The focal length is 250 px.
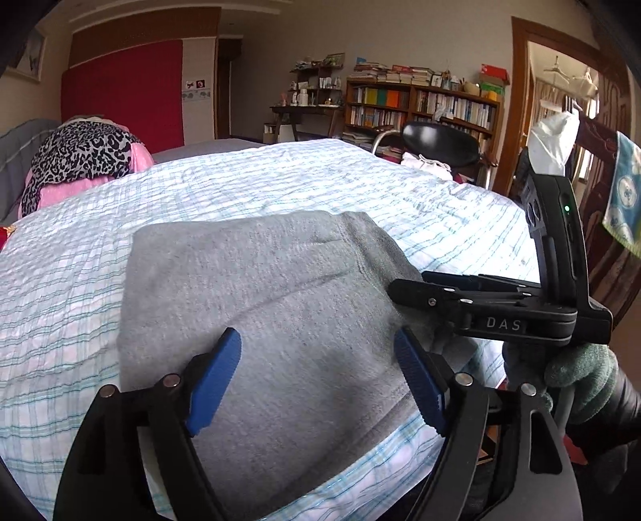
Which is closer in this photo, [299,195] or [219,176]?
[299,195]

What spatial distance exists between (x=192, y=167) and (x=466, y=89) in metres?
2.121

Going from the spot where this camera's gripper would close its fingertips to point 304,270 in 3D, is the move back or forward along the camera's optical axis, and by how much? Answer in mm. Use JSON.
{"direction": "forward", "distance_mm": 42}

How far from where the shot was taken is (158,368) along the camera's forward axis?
9.7 cm

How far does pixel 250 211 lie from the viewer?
401 millimetres

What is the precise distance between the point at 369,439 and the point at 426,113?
7.797ft

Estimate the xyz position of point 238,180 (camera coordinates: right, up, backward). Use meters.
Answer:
(-0.191, 0.203, -0.549)

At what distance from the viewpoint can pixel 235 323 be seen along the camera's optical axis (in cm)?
13.2

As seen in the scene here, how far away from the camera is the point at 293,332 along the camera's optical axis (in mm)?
137

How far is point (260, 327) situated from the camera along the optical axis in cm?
13.4

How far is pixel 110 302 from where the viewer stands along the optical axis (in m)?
0.198

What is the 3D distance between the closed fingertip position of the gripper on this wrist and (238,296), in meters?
0.053

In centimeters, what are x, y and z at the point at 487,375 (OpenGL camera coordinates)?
(16.4, -10.8, -17.9)

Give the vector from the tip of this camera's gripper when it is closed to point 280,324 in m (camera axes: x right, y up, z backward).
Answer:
(-0.021, 0.000, -0.008)

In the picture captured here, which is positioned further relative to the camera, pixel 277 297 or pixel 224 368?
pixel 277 297

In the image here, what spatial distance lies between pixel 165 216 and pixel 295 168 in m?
0.378

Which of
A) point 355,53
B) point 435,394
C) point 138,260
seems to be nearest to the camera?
point 435,394

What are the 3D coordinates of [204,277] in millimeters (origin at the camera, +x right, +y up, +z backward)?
(-73, -8, -147)

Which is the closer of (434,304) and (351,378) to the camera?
(351,378)

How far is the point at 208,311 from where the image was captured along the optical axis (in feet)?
0.435

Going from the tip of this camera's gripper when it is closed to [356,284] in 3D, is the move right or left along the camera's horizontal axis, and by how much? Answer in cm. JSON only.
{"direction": "right", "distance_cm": 2.8}

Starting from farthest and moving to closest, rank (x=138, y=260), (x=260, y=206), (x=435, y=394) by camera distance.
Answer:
1. (x=260, y=206)
2. (x=138, y=260)
3. (x=435, y=394)

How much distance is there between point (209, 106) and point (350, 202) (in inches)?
155.13

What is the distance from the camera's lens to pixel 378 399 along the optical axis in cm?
11.1

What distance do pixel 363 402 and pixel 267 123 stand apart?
4.222 meters

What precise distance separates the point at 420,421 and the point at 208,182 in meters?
0.615

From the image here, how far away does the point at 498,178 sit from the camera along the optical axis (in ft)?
5.456
